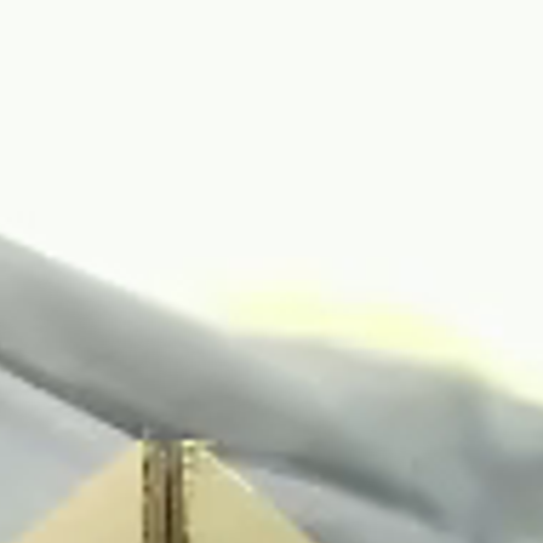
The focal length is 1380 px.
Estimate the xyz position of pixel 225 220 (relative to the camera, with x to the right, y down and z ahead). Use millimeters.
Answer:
(-13, -15, 400)

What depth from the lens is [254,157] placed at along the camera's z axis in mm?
406

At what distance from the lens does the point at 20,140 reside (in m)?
0.36

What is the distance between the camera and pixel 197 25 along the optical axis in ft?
1.29

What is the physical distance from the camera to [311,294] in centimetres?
41.4

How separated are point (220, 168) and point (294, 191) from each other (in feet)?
0.09

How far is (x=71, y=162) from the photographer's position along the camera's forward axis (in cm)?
37.0

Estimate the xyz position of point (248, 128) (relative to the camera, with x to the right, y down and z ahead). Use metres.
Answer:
(-0.007, -0.042, 0.405)

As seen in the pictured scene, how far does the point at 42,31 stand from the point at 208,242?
0.255 ft

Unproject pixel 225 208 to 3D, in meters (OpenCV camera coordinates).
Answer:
(-0.013, -0.018, 0.400)

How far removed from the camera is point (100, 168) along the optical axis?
37.5cm

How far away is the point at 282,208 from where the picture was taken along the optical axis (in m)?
0.41

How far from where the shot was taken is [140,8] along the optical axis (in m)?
0.38

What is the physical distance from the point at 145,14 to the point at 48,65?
0.04 metres

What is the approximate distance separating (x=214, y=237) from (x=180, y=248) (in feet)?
0.04

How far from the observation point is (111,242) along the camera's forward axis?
37.9 centimetres
